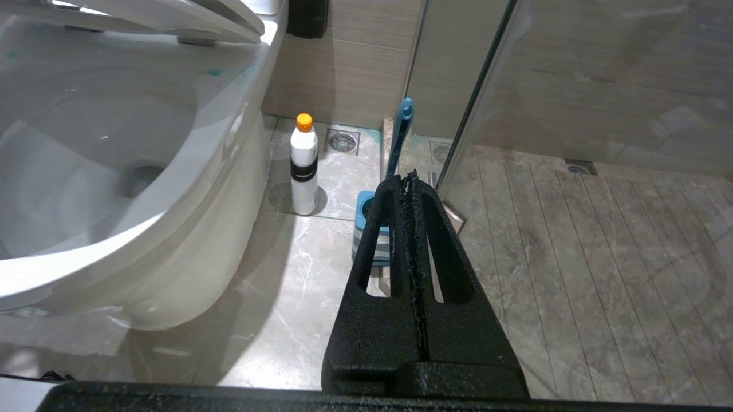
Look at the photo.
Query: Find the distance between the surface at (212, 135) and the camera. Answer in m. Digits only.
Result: 0.517
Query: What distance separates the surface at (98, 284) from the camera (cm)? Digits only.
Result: 40.9
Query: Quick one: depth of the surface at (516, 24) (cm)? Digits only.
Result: 38.1
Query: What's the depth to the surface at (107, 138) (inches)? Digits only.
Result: 25.7
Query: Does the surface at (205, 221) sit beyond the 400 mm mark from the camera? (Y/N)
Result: Y
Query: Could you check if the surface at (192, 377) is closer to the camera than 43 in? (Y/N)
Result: Y
